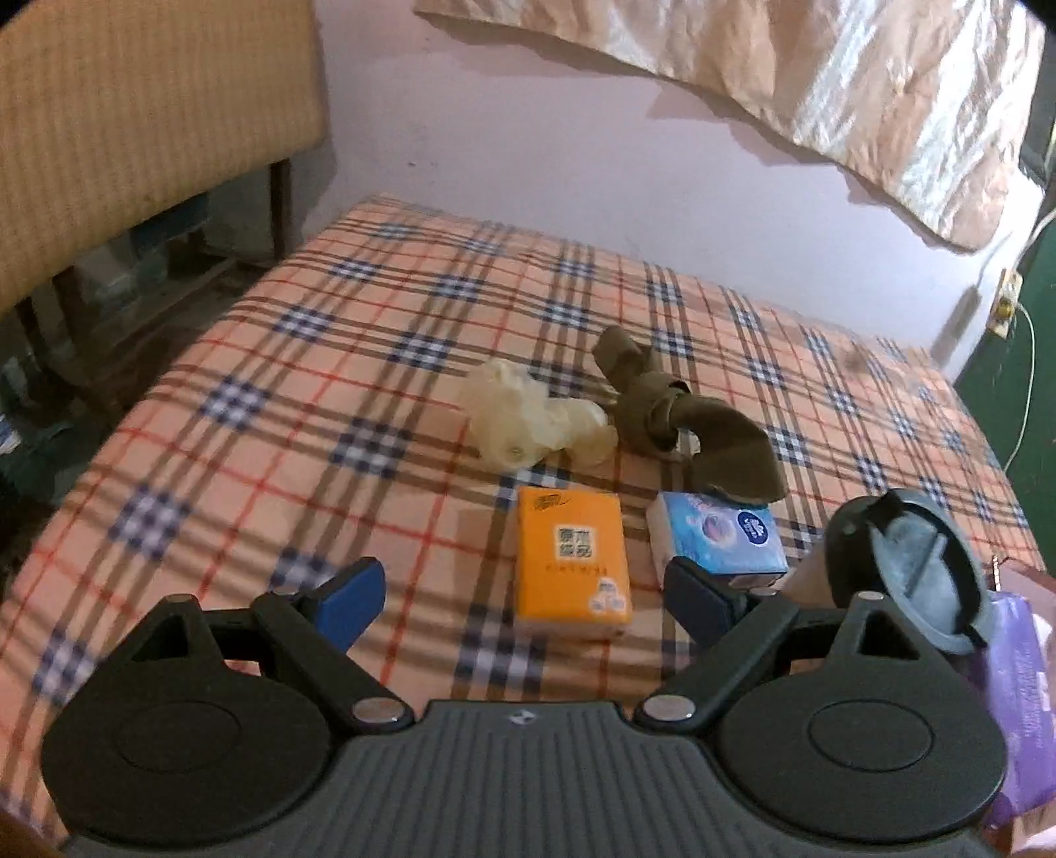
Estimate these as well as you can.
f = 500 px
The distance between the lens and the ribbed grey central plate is 5.2 centimeters.
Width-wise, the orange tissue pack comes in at 5.4 centimeters.
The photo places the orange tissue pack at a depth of 22.8 centimeters.
